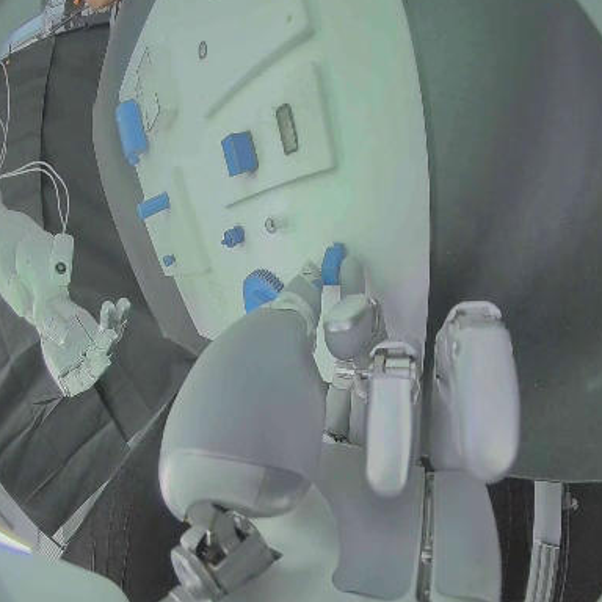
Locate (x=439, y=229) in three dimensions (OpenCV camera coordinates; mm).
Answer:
(79, -34, 104)

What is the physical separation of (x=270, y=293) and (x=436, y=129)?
0.16 meters

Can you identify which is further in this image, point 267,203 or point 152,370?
point 152,370

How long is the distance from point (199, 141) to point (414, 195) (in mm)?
183

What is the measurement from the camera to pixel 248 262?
207 millimetres

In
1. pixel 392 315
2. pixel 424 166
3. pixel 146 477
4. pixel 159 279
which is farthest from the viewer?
pixel 146 477

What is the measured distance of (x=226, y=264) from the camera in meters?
0.23

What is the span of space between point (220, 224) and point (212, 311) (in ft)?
0.46

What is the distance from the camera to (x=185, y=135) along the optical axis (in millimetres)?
174

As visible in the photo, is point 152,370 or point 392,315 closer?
point 392,315

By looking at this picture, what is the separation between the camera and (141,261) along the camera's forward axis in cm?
47.2

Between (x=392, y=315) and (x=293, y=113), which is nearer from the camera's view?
(x=293, y=113)

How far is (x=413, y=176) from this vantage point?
9.6 centimetres

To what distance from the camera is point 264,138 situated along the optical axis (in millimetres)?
128

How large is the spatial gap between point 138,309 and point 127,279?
0.14m

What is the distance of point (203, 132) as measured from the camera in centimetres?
16.0

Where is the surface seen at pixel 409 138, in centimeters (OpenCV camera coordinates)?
(5.4, -6.7, 8.9)

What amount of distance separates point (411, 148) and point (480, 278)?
74 millimetres

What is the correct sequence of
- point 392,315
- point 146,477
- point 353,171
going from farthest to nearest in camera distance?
point 146,477
point 392,315
point 353,171

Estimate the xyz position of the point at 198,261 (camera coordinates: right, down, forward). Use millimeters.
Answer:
(-129, -41, 250)

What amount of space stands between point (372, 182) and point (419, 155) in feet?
0.10

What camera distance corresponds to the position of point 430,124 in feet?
0.27

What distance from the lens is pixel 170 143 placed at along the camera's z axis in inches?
7.60
